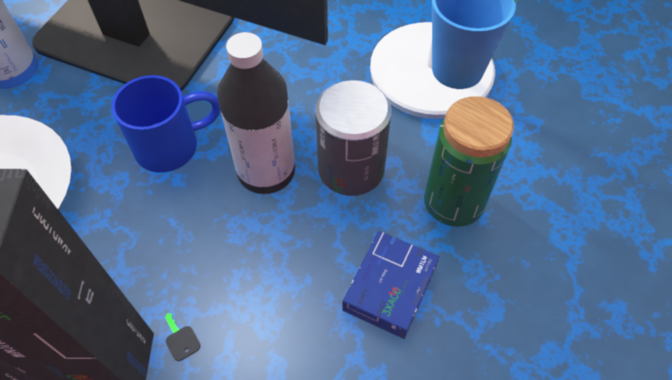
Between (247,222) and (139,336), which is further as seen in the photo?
(247,222)

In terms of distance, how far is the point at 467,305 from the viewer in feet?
1.966

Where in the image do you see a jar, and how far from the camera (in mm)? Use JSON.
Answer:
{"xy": [467, 160], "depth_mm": 541}

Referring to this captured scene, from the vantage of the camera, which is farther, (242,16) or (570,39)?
(570,39)

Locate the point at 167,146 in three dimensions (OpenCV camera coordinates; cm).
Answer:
(-17.8, -4.6, 64.8)

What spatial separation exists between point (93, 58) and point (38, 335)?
0.453 meters

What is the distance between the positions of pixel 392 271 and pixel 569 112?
0.313 metres

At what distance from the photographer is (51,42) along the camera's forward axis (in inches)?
30.52

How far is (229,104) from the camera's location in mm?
554

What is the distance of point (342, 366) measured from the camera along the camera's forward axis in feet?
1.864

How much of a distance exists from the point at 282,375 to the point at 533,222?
0.305 m

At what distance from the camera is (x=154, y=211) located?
0.656m

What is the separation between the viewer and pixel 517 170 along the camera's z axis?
0.683 m

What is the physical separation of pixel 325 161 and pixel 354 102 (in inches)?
2.84

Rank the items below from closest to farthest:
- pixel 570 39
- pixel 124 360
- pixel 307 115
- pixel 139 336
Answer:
pixel 124 360
pixel 139 336
pixel 307 115
pixel 570 39

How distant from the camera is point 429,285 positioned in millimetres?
611

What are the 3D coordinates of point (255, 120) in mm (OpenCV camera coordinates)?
(-73, -63, 559)

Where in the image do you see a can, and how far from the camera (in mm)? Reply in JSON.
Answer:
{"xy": [352, 136], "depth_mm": 574}

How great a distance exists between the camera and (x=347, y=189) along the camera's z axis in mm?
650
